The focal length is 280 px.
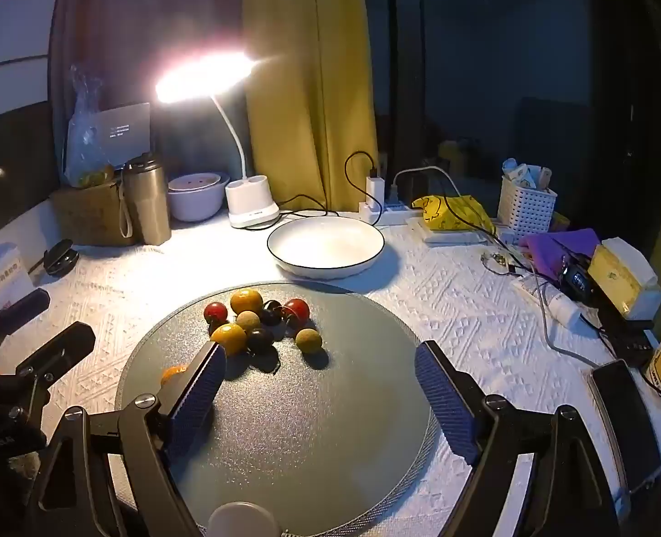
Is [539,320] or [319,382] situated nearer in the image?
[319,382]

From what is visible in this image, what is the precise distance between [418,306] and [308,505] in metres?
0.253

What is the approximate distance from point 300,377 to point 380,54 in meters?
0.601

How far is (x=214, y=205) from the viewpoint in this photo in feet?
1.769

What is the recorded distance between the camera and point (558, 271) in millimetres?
320

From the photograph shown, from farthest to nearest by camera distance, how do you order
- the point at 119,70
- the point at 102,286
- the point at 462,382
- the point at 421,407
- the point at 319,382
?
the point at 119,70 → the point at 102,286 → the point at 319,382 → the point at 421,407 → the point at 462,382

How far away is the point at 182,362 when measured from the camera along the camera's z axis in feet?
0.806

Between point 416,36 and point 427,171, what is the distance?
0.307m

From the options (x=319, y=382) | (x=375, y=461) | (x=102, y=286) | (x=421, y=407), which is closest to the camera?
(x=375, y=461)

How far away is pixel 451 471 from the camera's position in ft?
0.524

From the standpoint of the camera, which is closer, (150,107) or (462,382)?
(462,382)

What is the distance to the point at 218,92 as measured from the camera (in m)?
0.394

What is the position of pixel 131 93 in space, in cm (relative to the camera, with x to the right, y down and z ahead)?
(-46.2, -41.2, 44.1)

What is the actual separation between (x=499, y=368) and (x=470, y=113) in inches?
21.62

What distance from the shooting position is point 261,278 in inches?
14.98

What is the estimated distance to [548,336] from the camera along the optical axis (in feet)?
0.858

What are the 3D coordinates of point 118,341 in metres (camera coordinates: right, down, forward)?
(-0.253, 0.088, 0.258)

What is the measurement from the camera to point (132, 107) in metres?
0.457

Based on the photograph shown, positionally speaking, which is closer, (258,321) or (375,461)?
(375,461)

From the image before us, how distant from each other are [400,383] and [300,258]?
243 mm

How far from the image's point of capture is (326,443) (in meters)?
0.186

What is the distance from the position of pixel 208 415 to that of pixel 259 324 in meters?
0.108

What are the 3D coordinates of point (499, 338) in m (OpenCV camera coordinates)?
(0.193, 0.079, 0.272)
